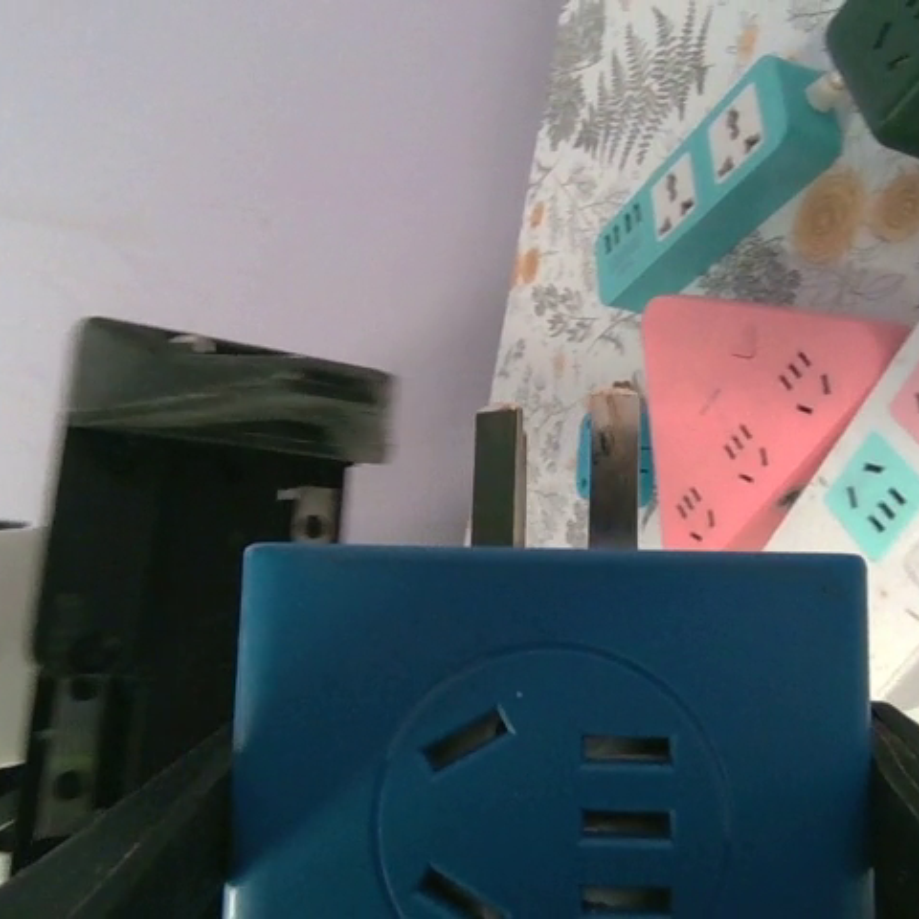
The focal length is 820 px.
1. A tight bounding box around the teal strip at pixel (713, 182) must grow to also include the blue plug cube at pixel (550, 728). Which side edge has to be pushed outward, the right or left one?
Left
2. Applying a synthetic depth-of-field filter focused right near the lens, which would lose more detail, the teal strip at pixel (713, 182) or the blue plug cube at pixel (550, 728)?
The teal strip
3. If the image is cropped to the columns between its right edge and the pink triangular socket block at pixel (761, 403)'s center, is the blue plug cube at pixel (550, 728)'s center inside the crop?
No
4. For a time-of-flight sensor at the lens, would the pink triangular socket block at pixel (761, 403) or the blue plug cube at pixel (550, 728) return its echo later? Answer the blue plug cube at pixel (550, 728) or the pink triangular socket block at pixel (761, 403).
The pink triangular socket block
